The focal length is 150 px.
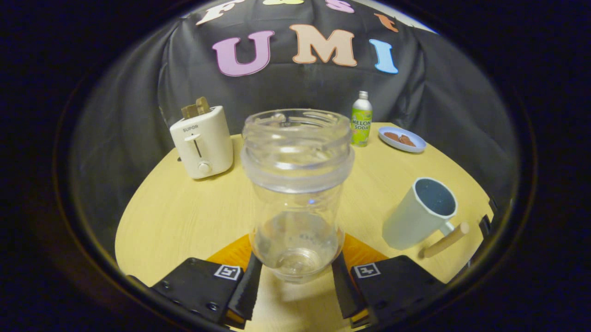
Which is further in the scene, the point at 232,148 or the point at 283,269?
the point at 232,148

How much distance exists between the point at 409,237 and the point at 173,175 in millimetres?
562

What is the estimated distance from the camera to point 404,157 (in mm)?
394

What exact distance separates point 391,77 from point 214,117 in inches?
37.36

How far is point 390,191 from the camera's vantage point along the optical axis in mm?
271

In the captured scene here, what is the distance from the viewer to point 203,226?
0.210 meters

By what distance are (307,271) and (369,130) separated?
1.428ft

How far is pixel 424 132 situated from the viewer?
807mm

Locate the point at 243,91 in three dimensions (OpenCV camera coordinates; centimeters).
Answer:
(-25.4, -41.7, 56.3)

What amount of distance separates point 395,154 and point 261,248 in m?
0.475

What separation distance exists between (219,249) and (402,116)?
1.112 metres

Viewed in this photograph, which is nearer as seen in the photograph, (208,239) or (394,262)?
(394,262)

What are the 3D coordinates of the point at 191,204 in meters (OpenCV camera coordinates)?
(-0.227, 0.078, 0.252)

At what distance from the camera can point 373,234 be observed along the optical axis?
191mm

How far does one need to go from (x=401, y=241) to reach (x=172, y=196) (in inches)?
18.43

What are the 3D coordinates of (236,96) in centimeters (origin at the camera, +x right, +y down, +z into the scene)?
(-29.0, -39.9, 56.7)

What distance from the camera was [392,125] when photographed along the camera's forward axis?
0.677 meters

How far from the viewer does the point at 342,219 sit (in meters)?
0.224

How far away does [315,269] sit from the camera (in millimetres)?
86

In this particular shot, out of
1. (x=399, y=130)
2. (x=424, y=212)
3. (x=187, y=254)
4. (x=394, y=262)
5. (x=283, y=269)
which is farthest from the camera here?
(x=399, y=130)

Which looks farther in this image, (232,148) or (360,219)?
(232,148)

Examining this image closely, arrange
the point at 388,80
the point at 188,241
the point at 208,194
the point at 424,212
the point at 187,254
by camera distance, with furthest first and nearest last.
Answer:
the point at 388,80, the point at 208,194, the point at 188,241, the point at 187,254, the point at 424,212

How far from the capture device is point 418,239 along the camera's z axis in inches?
5.28
